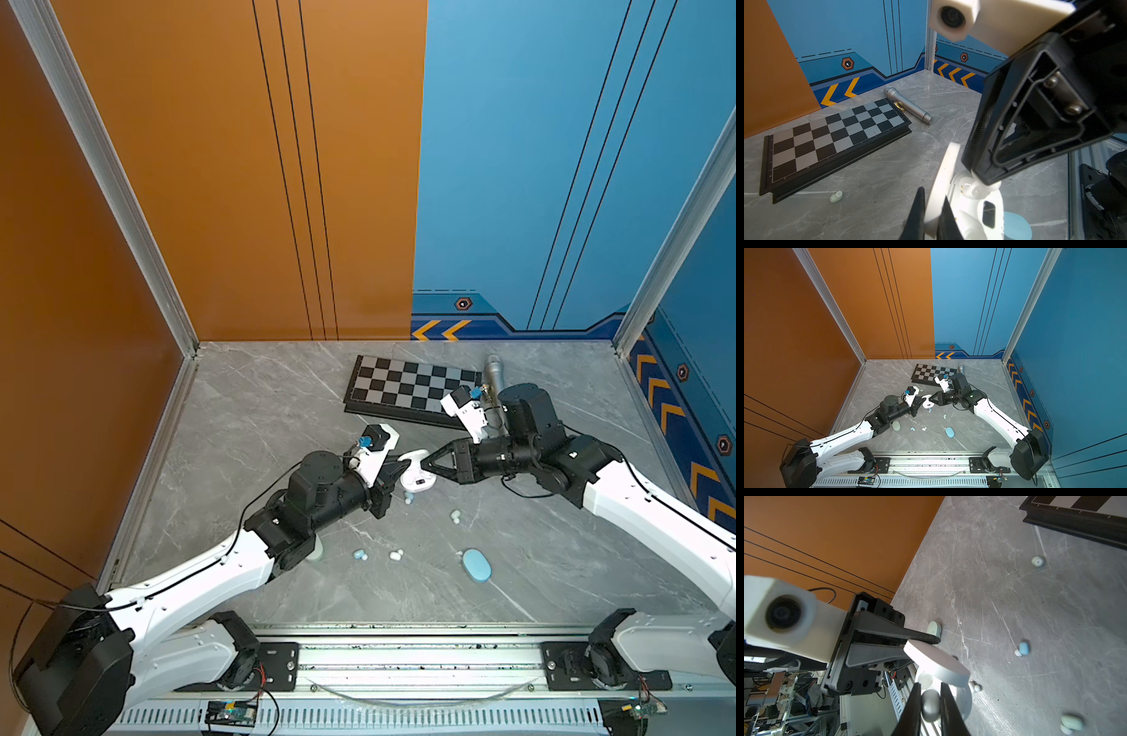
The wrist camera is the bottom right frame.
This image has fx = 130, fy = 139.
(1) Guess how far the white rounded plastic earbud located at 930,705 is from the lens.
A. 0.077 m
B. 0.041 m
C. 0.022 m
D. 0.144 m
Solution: A.
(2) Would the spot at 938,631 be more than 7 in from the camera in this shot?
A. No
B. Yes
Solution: B.
